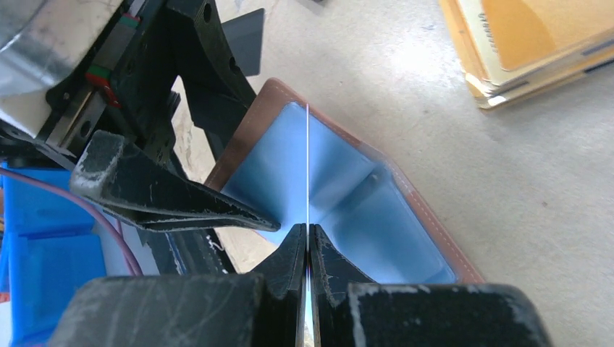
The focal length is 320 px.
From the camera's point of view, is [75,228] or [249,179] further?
[75,228]

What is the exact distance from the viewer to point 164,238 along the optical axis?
14.14 inches

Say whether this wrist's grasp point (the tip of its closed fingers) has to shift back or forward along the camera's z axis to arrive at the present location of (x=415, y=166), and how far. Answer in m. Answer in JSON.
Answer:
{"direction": "forward", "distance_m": 0.020}

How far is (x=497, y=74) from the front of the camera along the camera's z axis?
0.12 m

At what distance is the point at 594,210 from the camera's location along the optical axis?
120 millimetres

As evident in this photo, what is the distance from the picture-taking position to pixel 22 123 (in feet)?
0.31

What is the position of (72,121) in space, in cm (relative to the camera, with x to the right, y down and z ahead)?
(-8.1, -1.9, 10.5)

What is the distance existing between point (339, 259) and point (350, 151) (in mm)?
66

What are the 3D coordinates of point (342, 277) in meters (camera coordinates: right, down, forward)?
(0.008, 0.026, 0.082)

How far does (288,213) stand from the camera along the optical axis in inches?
7.15

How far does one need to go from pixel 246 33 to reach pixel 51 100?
7.86 inches

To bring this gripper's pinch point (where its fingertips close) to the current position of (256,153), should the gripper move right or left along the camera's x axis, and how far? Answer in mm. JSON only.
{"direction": "left", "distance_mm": 29}

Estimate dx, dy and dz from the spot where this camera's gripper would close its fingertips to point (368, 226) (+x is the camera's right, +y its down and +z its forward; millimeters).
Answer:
(30, -2, 8)

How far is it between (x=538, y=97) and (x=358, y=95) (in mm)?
93

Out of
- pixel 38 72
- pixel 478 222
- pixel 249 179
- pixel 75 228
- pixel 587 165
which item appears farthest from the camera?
pixel 75 228

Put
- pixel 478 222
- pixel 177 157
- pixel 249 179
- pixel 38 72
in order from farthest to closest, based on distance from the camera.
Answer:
pixel 177 157
pixel 249 179
pixel 478 222
pixel 38 72

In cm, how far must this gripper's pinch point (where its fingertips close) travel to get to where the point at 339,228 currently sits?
2.1

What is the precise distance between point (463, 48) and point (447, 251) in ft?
0.30

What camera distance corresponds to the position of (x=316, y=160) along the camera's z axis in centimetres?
15.6

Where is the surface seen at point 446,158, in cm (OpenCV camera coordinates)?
(6.7, -1.0, 15.8)

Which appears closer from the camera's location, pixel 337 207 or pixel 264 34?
pixel 337 207

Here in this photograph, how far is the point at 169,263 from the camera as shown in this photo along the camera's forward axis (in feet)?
1.16

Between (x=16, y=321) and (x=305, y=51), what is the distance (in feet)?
1.62

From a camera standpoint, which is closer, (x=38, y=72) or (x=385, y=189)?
(x=38, y=72)

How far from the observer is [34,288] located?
0.43m

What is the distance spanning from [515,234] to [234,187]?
0.15m

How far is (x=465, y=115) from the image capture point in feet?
0.50
